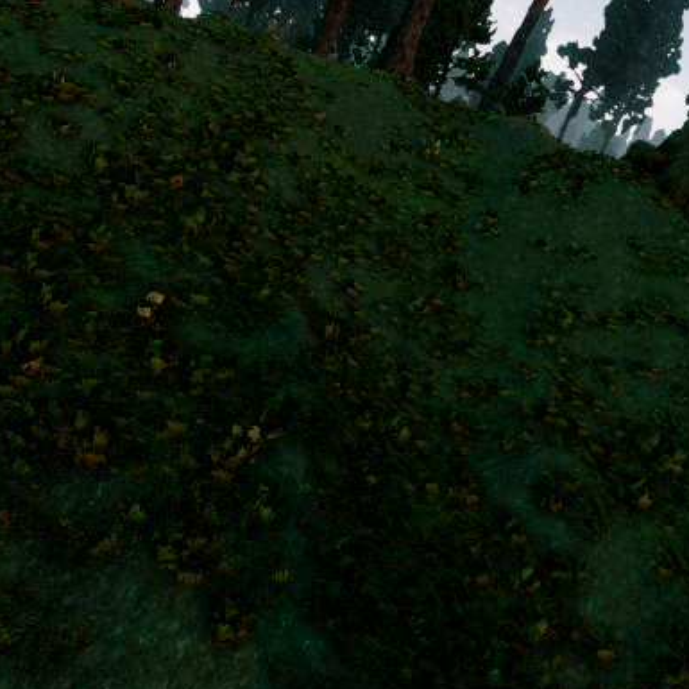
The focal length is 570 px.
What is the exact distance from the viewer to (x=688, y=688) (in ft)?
27.4

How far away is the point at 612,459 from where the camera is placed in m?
11.0

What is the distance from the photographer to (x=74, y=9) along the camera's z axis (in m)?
15.0

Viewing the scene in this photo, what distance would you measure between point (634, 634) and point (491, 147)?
13.9 meters

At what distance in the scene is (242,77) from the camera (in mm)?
15722

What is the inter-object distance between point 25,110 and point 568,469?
13.0m

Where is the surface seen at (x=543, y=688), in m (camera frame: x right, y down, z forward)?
(2.64, 4.49, 7.64)

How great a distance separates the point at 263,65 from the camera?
53.6 ft

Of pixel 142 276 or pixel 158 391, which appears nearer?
pixel 158 391

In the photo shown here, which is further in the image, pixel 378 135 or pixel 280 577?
pixel 378 135

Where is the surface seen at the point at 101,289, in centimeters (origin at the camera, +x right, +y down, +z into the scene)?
(-393, -94, 961)

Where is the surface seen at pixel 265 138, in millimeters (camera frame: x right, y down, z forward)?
(-1966, -5301, 14539)

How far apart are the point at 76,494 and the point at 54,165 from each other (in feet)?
24.4

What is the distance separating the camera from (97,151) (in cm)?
1192

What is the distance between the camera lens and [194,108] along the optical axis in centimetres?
1429

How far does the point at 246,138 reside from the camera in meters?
14.2

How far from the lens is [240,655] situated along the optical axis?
21.0ft

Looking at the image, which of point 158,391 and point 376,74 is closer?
point 158,391

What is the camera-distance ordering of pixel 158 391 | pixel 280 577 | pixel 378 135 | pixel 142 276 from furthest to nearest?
pixel 378 135
pixel 142 276
pixel 158 391
pixel 280 577

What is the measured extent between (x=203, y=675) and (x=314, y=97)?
14.9m

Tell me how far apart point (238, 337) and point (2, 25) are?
10.3 meters

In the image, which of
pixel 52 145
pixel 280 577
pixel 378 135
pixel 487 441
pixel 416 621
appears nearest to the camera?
pixel 280 577

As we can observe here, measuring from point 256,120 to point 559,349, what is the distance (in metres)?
9.56
